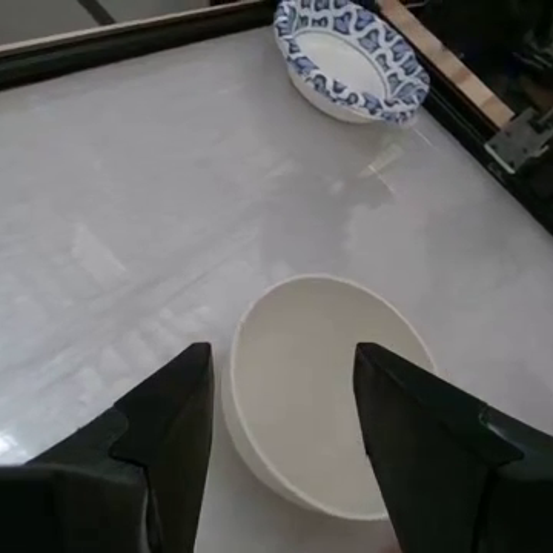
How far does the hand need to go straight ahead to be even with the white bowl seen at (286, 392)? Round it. 0.23 m
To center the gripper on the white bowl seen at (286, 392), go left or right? right
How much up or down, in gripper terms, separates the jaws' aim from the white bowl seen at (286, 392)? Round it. down: 0.15 m
